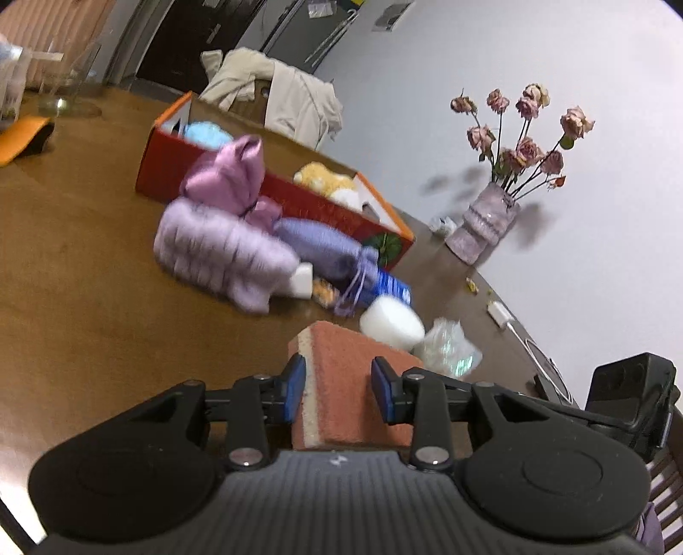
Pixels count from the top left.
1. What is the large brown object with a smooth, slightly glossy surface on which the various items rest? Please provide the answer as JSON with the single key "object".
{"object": "table"}
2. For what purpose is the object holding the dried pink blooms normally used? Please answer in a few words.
Holding and displaying flowers
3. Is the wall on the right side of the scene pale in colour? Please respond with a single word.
Yes
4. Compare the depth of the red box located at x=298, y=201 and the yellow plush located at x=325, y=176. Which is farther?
The yellow plush, it's more distant.
